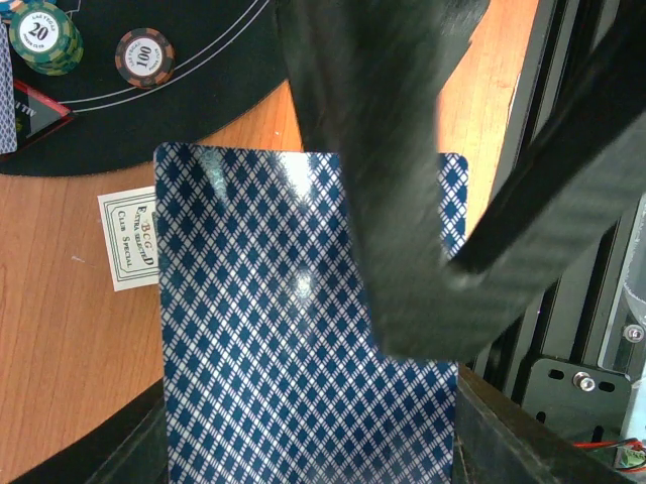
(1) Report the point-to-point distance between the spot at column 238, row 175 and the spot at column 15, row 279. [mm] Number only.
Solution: 297
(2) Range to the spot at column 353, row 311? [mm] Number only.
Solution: 76
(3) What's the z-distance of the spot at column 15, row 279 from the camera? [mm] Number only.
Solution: 282
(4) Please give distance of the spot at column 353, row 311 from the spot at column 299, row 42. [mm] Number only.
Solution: 76
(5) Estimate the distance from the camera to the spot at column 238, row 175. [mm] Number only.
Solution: 70
